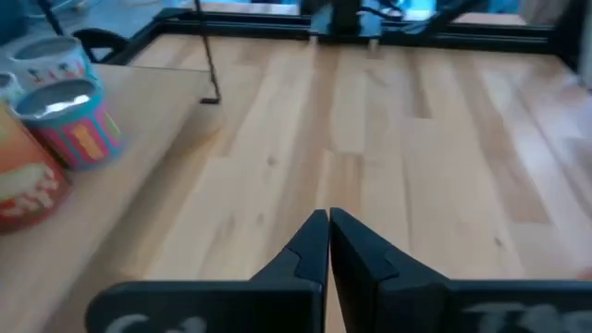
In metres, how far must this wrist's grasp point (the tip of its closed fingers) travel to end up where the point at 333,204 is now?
0.187

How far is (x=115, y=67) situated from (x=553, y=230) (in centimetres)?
53.5

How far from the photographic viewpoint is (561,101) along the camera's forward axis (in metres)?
0.411

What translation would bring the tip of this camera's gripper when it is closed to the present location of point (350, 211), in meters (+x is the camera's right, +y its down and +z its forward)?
(0.039, 0.021, 0.179)

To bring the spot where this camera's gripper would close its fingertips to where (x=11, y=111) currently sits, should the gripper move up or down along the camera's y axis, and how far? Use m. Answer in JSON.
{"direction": "up", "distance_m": 0.059}

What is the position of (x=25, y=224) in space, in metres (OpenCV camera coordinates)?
(-0.207, 0.042, 0.225)

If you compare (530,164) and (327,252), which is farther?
(530,164)

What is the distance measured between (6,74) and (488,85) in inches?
22.62

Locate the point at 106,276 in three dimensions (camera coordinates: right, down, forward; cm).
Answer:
(-16.0, 8.9, 24.7)

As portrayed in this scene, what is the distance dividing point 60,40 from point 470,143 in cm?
47.9

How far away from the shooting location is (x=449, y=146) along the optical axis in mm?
349

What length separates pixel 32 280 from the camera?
0.201 metres

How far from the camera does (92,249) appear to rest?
0.222 meters

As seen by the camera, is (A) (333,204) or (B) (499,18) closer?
(A) (333,204)

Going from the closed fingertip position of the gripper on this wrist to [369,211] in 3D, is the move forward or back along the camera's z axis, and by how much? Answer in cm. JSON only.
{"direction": "forward", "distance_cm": 17.8}

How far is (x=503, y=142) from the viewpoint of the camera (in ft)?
1.154

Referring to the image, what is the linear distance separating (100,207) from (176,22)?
0.466 m

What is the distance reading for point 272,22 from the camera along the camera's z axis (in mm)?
577

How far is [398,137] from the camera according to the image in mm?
361

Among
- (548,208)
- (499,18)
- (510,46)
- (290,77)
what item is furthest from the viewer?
(499,18)

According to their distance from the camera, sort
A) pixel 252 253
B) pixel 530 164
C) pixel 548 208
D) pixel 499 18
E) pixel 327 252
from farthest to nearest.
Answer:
pixel 499 18 → pixel 530 164 → pixel 548 208 → pixel 252 253 → pixel 327 252

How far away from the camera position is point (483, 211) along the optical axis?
0.286m

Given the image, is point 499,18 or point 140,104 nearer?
point 140,104

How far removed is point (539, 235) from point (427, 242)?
10.3 cm

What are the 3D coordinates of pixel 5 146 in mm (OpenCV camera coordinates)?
(-194, -15, 196)

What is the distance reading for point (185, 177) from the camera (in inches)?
12.65

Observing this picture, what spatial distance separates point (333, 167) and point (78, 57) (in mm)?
301
